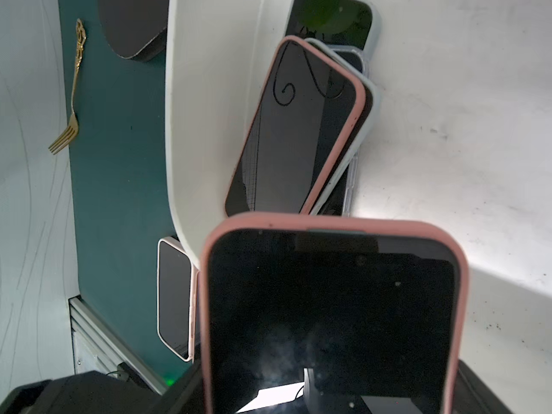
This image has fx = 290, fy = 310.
**Compute the depth difference, point (520, 99) minus the pink case at (327, 299). Answer in inches. No need to be exact. Just the number.**
3

**How much farther off is point (402, 216) than point (416, 251)? Answer in inches. No need to be exact. Just the number.**
5

**Taking depth into account, what's the distance between the pink case at (327, 299) and point (288, 154)? Answer in inches. No need to be exact. Just the number.**
6

**How far does point (47, 328) lie from the point of view of this shot? Answer in inches. No need to be exact. Just the number.**
26

**If I'm looking through this camera, how far away is point (288, 154)? Answer in inches. No need to be exact. Just the number.**
8

**How long would a straight line from point (47, 328) to point (453, 385) be? Answer in inches. No need to be exact. Just the number.**
31

**what is distance of point (453, 385) to the camera
Answer in inches. No need to be exact. Just the number.**
3

